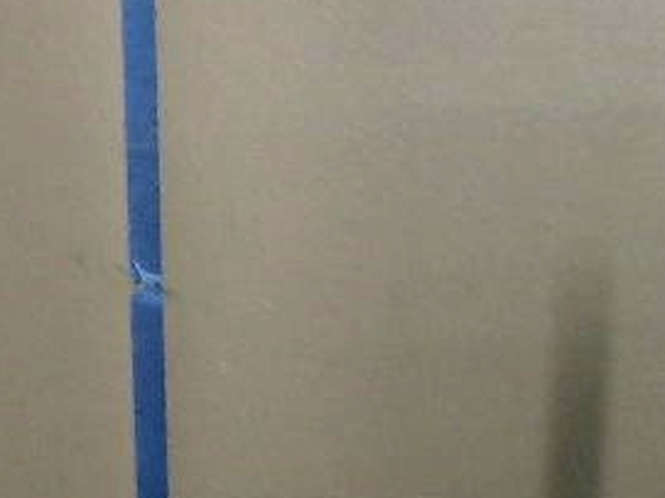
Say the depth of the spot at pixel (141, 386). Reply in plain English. It's about 347 mm away.
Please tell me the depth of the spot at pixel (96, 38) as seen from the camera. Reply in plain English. 333 mm or so.
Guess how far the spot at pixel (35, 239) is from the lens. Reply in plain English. It's 338 mm away.
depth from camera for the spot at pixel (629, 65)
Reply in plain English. Roughly 354 mm.
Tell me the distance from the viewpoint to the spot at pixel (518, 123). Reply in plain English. The camera is 352 mm from the spot at pixel (518, 123).
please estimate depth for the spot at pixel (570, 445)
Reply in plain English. The depth is 366 mm.
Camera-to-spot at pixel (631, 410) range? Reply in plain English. 367 mm from the camera.
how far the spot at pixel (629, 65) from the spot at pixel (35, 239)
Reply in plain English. About 189 mm.
